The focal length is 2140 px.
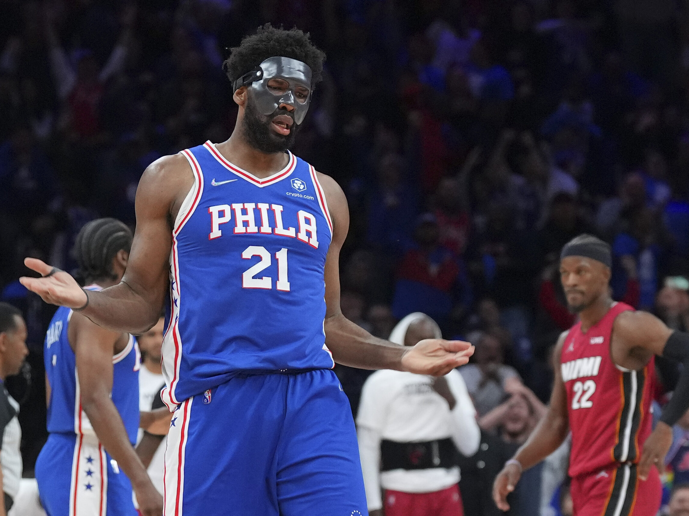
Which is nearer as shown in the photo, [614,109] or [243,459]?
[243,459]

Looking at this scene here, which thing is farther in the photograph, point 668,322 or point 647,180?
point 647,180

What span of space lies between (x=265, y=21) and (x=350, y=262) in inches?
193

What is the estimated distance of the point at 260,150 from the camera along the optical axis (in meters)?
7.56

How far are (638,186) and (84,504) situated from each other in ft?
41.4

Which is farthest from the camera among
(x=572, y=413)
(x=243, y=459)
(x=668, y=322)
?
(x=668, y=322)

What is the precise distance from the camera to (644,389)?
36.4 feet

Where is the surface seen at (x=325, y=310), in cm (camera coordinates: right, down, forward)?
(-7, 19, 748)

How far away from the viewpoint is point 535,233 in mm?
20753

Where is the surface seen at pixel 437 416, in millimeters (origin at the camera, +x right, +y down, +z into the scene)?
(693, 1180, 15855)

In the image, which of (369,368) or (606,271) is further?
(606,271)

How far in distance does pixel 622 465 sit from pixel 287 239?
4.20 metres

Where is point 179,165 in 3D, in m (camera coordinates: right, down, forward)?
(-0.57, -0.32, 7.34)

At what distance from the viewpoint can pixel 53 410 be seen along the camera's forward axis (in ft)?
33.0

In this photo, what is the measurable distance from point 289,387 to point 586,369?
454cm

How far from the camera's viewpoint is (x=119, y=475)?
9.89 meters

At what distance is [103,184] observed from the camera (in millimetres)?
21362

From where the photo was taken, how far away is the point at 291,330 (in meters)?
7.01

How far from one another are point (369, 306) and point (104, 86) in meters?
4.79

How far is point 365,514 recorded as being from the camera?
22.7ft

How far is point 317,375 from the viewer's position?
281 inches

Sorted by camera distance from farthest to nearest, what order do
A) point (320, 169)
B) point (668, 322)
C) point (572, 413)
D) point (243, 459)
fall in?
point (320, 169), point (668, 322), point (572, 413), point (243, 459)

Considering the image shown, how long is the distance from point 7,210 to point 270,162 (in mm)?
14325
